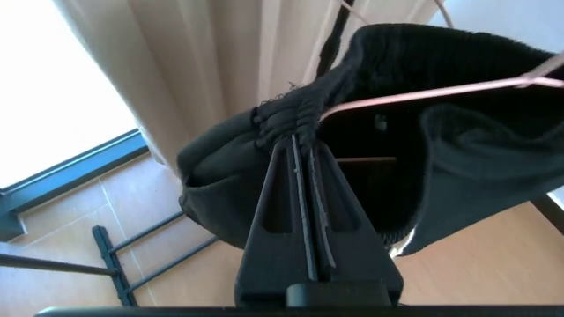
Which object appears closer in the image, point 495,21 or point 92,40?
point 92,40

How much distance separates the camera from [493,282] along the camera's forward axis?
125.2 centimetres

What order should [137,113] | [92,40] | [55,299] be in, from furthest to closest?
[55,299], [137,113], [92,40]

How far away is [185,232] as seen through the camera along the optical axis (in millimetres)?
1172

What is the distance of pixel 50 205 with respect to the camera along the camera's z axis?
1.168 m

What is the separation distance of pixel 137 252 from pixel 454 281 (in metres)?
1.328

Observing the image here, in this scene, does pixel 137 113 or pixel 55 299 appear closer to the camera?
pixel 137 113

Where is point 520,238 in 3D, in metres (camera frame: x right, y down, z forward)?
(1.147, 0.370, 1.352)

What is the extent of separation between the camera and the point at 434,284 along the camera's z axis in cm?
122.8

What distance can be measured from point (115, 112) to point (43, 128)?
0.716 ft

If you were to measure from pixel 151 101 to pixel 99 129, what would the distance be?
0.467m

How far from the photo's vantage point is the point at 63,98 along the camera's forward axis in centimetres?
88.5

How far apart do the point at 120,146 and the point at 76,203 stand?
288 mm

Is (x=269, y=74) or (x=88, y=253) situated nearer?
(x=269, y=74)

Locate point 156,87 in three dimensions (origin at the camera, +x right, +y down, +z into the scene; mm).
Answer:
(-324, -193, 765)

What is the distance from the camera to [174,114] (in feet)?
3.019

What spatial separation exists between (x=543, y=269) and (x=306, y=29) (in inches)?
59.27

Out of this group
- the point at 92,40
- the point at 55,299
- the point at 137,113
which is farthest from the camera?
the point at 55,299

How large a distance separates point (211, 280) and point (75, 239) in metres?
0.555

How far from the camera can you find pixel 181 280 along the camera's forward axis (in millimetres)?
1104

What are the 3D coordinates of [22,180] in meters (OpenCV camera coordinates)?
(-1.018, 0.079, 1.142)

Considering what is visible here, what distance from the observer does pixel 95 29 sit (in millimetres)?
513

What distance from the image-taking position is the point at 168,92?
82.0 cm
